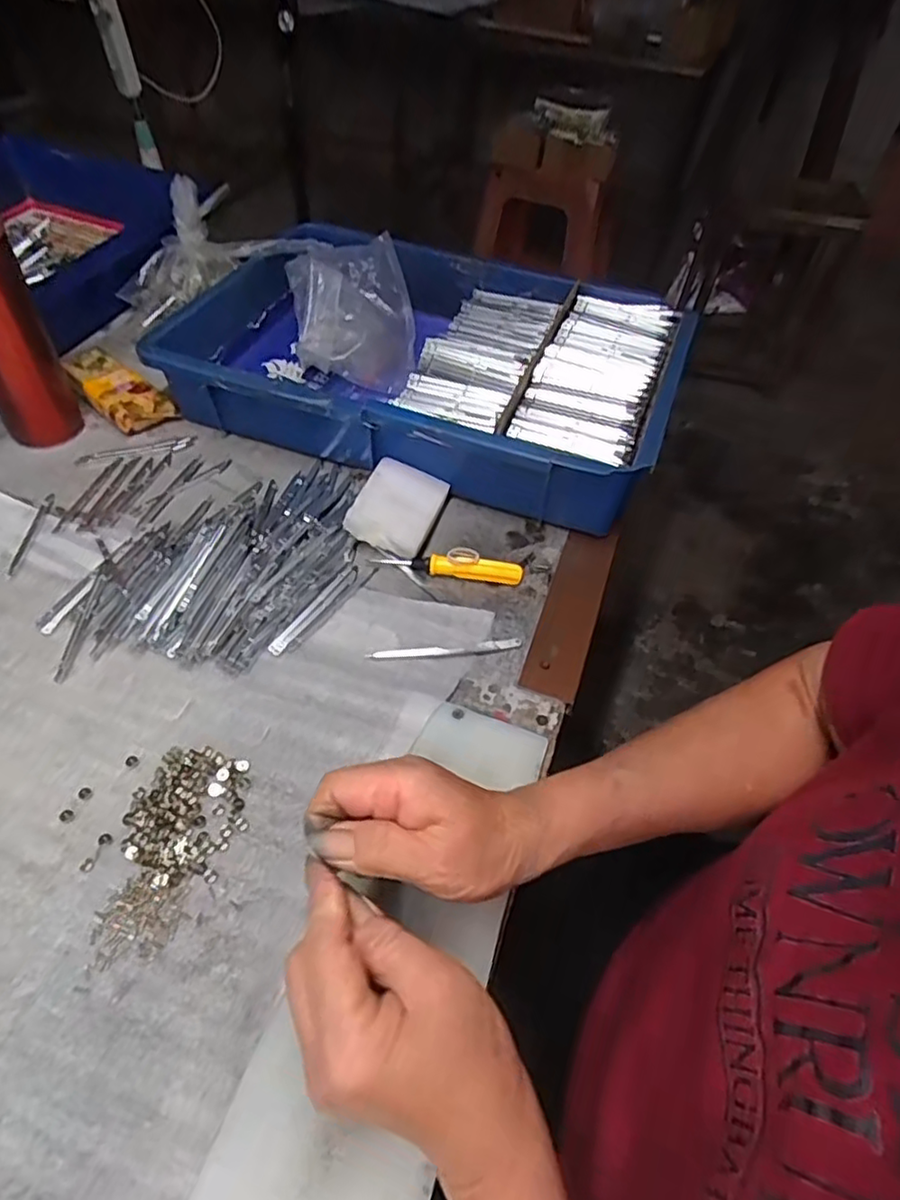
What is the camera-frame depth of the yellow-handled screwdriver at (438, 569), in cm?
49.8
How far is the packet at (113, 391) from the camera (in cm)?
59.2
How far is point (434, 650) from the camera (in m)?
0.452
